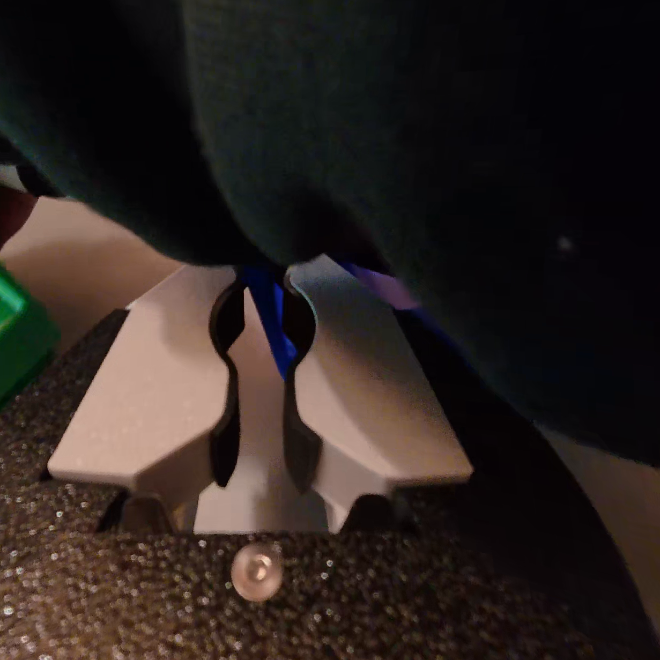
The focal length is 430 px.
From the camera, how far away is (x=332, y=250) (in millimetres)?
75

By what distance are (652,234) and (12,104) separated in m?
0.064

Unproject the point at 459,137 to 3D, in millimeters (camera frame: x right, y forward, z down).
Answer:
(10, 34, -15)

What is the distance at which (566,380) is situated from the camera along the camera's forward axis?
4.8cm

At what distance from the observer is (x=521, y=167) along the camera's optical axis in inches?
1.38

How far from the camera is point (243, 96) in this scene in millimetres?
39

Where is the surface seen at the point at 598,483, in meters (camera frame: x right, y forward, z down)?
(0.085, 0.167, 0.048)

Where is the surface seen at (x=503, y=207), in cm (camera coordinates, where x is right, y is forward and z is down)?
(1.4, 3.8, -1.1)

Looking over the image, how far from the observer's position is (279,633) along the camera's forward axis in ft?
0.162

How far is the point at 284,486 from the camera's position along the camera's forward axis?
16.8 cm

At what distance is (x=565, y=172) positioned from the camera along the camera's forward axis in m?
0.035

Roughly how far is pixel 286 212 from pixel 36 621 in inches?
2.05

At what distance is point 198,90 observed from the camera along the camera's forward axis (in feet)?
0.143

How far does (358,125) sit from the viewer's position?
0.117 ft
